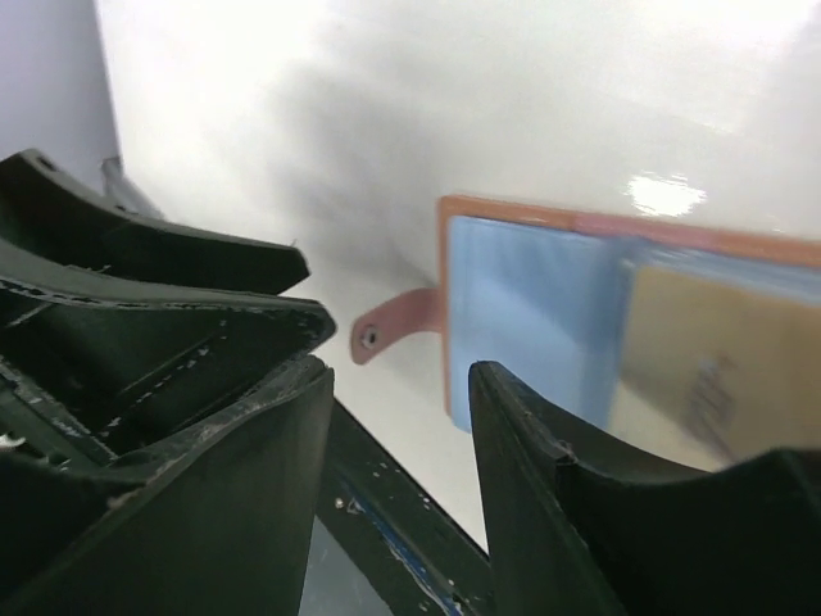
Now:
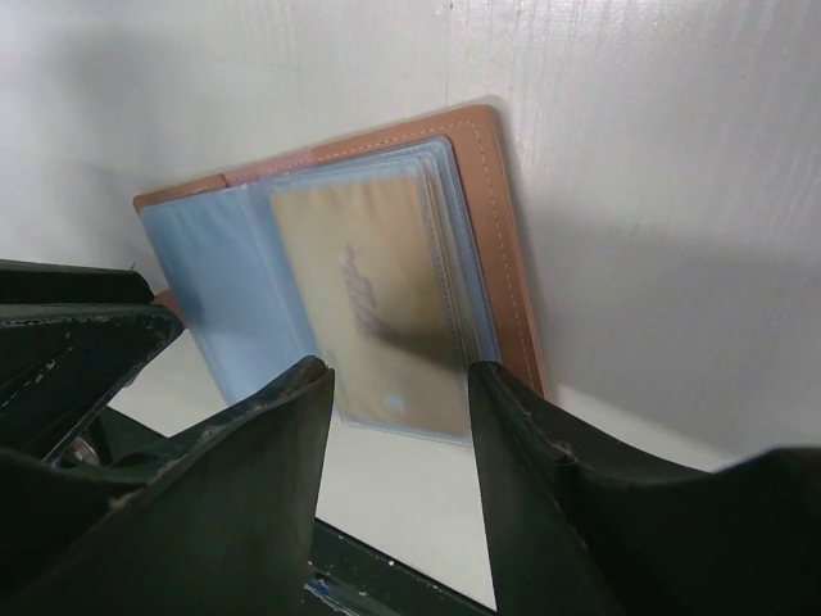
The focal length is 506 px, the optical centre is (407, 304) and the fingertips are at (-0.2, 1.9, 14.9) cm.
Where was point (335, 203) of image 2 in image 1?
[735, 308]
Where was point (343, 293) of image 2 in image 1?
[683, 393]
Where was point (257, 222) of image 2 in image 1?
[599, 279]
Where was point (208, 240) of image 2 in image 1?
[519, 271]
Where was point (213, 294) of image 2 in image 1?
[497, 320]
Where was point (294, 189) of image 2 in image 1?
[683, 272]
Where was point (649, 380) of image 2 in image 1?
out of view
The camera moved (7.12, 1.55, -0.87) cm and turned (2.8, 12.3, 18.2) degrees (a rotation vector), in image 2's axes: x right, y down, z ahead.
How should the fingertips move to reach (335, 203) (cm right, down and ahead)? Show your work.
In image 1: (735, 308)
Lens distortion: small
Without the rotation = (735, 308) rotated by (-2.8, -12.3, -18.2) degrees = (589, 255)
Parallax in x = 589 - 335 = 254 px
Pixels from centre = 589 - 407 = 182 px
Depth = (focal length · move right - pixels from centre · move ahead) / parallax = (506 · 7.12 - 182 · (-0.87)) / 254 = (3602.72 - (-158.34)) / 254 = 3761.06 / 254 = 14.8 cm
Right of the camera = (x - centre x) · depth / focal length = (335 - 407) · 14.8 / 506 = -2.1 cm
Down from the camera = (y - centre y) · depth / focal length = (203 - 304) · 14.8 / 506 = -3.0 cm
From the fingertips = (right, down, depth) - fingertips = (-2.1, -3.0, 14.8) - (-0.2, 1.9, 14.9) = (-1.9, -4.9, -0.1) cm
Is that point where the fingertips would close? no
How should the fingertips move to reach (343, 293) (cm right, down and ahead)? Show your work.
In image 1: (683, 393)
Lens distortion: small
Without the rotation = (683, 393) rotated by (-2.8, -12.3, -18.2) degrees = (574, 342)
Parallax in x = 574 - 343 = 231 px
Pixels from centre = 574 - 407 = 167 px
Depth = (focal length · move right - pixels from centre · move ahead) / parallax = (506 · 7.12 - 167 · (-0.87)) / 231 = (3602.72 - (-145.29)) / 231 = 3748.01 / 231 = 16.2 cm
Right of the camera = (x - centre x) · depth / focal length = (343 - 407) · 16.2 / 506 = -2.0 cm
Down from the camera = (y - centre y) · depth / focal length = (293 - 304) · 16.2 / 506 = -0.4 cm
From the fingertips = (right, down, depth) - fingertips = (-2.0, -0.4, 16.2) - (-0.2, 1.9, 14.9) = (-1.8, -2.3, 1.3) cm
Is that point where the fingertips would close? no
